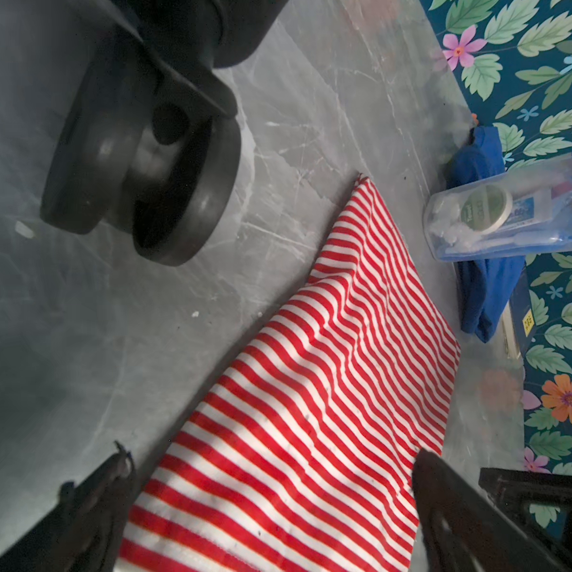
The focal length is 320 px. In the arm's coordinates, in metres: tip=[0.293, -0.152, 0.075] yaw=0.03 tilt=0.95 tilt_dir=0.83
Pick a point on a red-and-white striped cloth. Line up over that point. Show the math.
Red-and-white striped cloth: at (277, 487)
Going straight down, the gripper lands at: (172, 433)
Error right in the picture ≈ 0.048 m
Error up in the picture ≈ -0.029 m
Picture right, in the arm's axes = (cos(yaw), sin(yaw)) = (cos(0.03), sin(0.03)) = (1.000, 0.030)
Picture up, in the arm's axes = (-sin(yaw), cos(yaw)) = (-0.030, 1.000)
Move = error right · picture right + error up · picture up = 0.048 · (1.000, 0.030) + (-0.029) · (-0.030, 1.000) = (0.049, -0.028) m
New position = tip + move = (0.293, -0.152) + (0.049, -0.028) = (0.342, -0.180) m
Length of the move = √(0.049² + (-0.028)²) = 0.056 m
Lined up before the move (within 0.02 m)? 0.056 ≥ 0.02, so no
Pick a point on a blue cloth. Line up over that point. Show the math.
Blue cloth: at (477, 308)
Going straight down, the gripper lands at: (172, 433)
Error right in the picture ≈ 0.377 m
Error up in the picture ≈ 0.075 m
Picture right, in the arm's axes = (cos(yaw), sin(yaw)) = (cos(0.03), sin(0.03)) = (1.000, 0.030)
Picture up, in the arm's axes = (-sin(yaw), cos(yaw)) = (-0.030, 1.000)
Move = error right · picture right + error up · picture up = 0.377 · (1.000, 0.030) + 0.075 · (-0.030, 1.000) = (0.375, 0.086) m
New position = tip + move = (0.293, -0.152) + (0.375, 0.086) = (0.668, -0.066) m
Length of the move = √(0.375² + 0.086²) = 0.385 m
Lined up before the move (within 0.02 m)? 0.385 ≥ 0.02, so no
